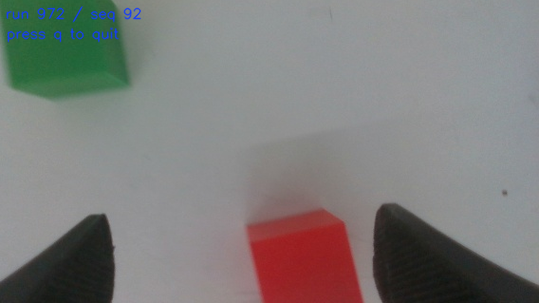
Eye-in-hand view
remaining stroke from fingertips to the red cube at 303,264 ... 71 millimetres
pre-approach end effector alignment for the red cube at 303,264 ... right: 29 millimetres; down: 62 millimetres
